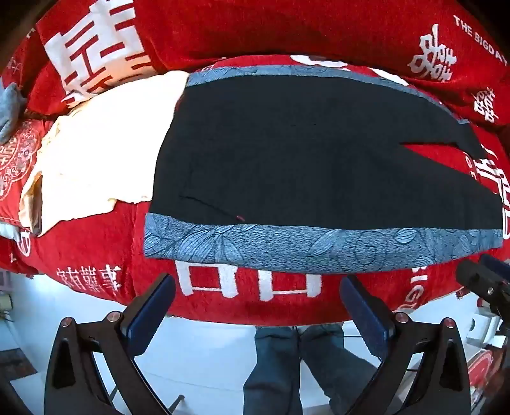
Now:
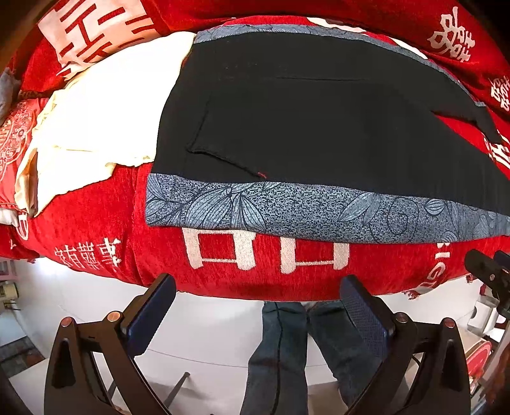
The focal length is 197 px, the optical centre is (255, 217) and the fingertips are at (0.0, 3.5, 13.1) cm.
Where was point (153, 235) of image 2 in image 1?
[150, 265]
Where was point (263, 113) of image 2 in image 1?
[243, 165]
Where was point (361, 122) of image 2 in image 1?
[328, 169]
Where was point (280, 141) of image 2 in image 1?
[256, 191]
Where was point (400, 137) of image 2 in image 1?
[366, 178]
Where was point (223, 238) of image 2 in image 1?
[210, 270]
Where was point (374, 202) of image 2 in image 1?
[340, 238]
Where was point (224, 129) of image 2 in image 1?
[210, 179]
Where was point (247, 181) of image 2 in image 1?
[228, 224]
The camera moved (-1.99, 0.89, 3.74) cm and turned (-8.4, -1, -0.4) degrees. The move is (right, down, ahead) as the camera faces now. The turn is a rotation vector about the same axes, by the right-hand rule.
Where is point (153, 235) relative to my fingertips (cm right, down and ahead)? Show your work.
In image 1: (150, 265)
Lens distortion: too large to triangulate
Depth by eye ≈ 23.4 cm
Right of the camera ≈ -13.5 cm
Down from the camera ≈ 2.3 cm
From the fingertips = (right, down, depth) - fingertips = (-13.5, 2.3, 23.4) - (0.0, 3.5, 13.1) = (-13.5, -1.2, 10.3) cm
Would closing now pinch that exact spot? no
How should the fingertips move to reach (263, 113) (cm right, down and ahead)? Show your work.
In image 1: (243, 165)
Lens distortion: too large to triangulate
Depth by eye ≈ 19.4 cm
Right of the camera ≈ 0.9 cm
Down from the camera ≈ -11.4 cm
From the fingertips = (right, down, depth) - fingertips = (0.9, -11.4, 19.4) - (0.0, 3.5, 13.1) = (0.9, -14.9, 6.3) cm
Would closing now pinch that exact spot? no
